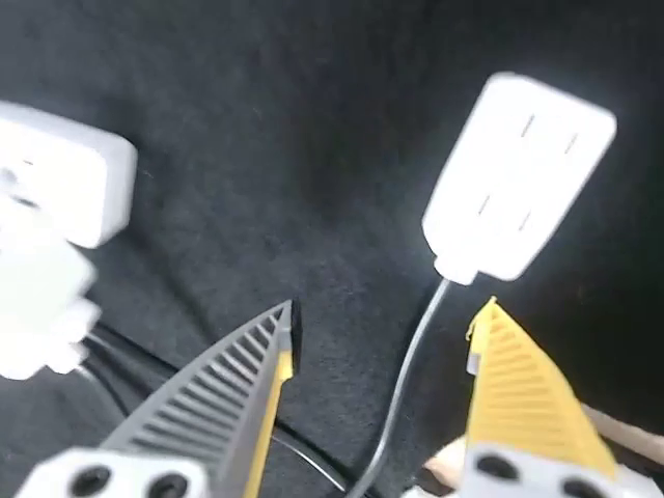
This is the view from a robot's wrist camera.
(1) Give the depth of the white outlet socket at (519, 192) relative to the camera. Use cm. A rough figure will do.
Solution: 12
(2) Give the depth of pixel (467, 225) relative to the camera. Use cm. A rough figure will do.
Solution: 12
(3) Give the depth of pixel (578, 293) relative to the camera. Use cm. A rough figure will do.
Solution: 15
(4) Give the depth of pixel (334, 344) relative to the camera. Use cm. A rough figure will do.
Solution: 16
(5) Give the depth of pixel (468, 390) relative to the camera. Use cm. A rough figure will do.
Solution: 17
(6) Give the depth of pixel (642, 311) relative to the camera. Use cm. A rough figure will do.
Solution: 15
